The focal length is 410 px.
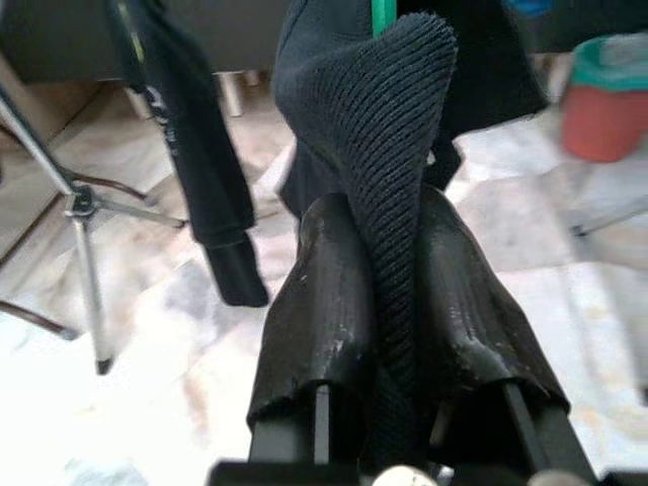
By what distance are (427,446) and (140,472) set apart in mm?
877

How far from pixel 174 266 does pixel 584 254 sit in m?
1.014

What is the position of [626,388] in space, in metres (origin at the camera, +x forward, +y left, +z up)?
(0.761, -0.561, -0.279)

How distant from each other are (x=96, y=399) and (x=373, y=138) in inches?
38.99

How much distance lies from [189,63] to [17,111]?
458mm

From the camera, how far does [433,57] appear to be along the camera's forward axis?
2.49 inches

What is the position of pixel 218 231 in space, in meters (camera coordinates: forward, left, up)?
(0.598, 0.155, 0.010)

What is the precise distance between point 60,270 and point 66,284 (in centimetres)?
6.4

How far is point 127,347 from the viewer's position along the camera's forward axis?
929 millimetres

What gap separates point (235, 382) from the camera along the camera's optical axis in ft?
2.772

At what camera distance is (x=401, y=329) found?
62 millimetres

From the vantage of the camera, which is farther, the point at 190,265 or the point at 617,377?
the point at 190,265

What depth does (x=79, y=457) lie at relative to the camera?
78.2 cm

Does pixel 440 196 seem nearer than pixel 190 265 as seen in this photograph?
Yes

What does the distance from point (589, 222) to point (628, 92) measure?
0.323 metres

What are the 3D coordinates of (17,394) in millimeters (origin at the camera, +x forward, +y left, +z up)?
(883, 663, -337)

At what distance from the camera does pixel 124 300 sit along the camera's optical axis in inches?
40.36

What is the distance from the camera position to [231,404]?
81.6cm

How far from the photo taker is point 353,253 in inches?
2.48

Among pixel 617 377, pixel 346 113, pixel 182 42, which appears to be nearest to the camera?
pixel 346 113

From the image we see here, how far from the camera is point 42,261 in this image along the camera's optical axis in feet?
3.807

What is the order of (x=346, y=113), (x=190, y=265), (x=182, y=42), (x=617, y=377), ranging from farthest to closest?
(x=190, y=265)
(x=617, y=377)
(x=182, y=42)
(x=346, y=113)

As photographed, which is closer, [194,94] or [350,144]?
[350,144]
